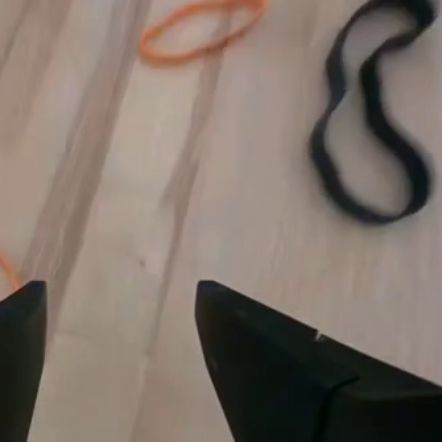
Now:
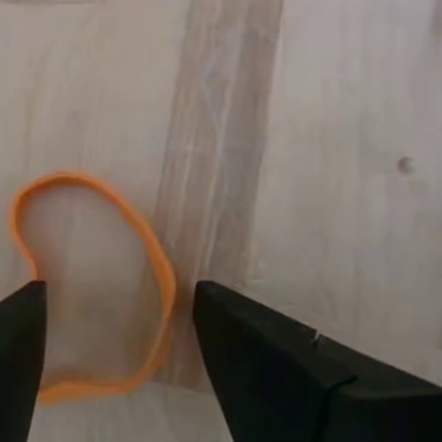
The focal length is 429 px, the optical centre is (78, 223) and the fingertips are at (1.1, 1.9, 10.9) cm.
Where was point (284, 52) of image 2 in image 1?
[97, 200]
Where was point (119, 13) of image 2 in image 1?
[20, 162]
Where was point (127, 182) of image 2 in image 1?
[9, 251]
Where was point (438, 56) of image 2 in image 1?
[161, 214]
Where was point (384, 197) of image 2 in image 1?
[132, 279]
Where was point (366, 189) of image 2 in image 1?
[124, 274]
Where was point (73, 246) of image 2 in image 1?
out of view
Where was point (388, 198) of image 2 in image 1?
[133, 280]
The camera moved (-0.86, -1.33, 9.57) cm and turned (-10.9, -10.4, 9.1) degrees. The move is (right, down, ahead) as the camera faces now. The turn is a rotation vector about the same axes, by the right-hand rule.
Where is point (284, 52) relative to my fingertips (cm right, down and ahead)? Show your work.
Match in image 1: (97, 200)
Lens distortion: small
Corrected for the turn = (97, 200) rotated by (10.9, 10.4, -9.1) degrees = (167, 105)
Shift in x = 167 - 284 = -117 px
Pixels from centre = 167 - 78 = 89 px
Depth = (focal length · move right - pixels from centre · move ahead) / shift = (429 · (-0.86) - 89 · 9.57) / (-117) = (-368.94 - 851.73) / (-117) = -1220.67 / (-117) = 10.4 cm
Right of the camera = (x - centre x) · depth / focal length = (284 - 78) · 10.4 / 429 = 5.0 cm
Down from the camera = (y - centre y) · depth / focal length = (52 - 223) · 10.4 / 429 = -4.1 cm
From the fingertips = (right, down, depth) - fingertips = (5.0, -4.1, 10.4) - (1.1, 1.9, 10.9) = (3.9, -6.0, -0.5) cm
Would closing now pinch that exact spot? no
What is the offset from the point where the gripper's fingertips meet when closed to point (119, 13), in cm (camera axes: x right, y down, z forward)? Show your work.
Match in image 1: (20, 162)
Lens distortion: small
Corrected for the turn = (20, 162) rotated by (10.9, 10.4, -9.1) degrees = (81, 81)
Shift in y = 81 - 13 = 68 px
Pixels from centre = 81 - 223 = -142 px
Depth = (focal length · move down - pixels from centre · move ahead) / shift = (429 · (-1.33) - (-142) · 9.57) / 68 = (-570.57 - (-1358.94)) / 68 = 788.37 / 68 = 11.6 cm
Right of the camera = (x - centre x) · depth / focal length = (119 - 78) · 11.6 / 429 = 1.1 cm
Down from the camera = (y - centre y) · depth / focal length = (13 - 223) · 11.6 / 429 = -5.7 cm
From the fingertips = (right, down, depth) - fingertips = (1.1, -5.7, 11.6) - (1.1, 1.9, 10.9) = (0.0, -7.6, 0.7) cm
Would closing now pinch that exact spot? no
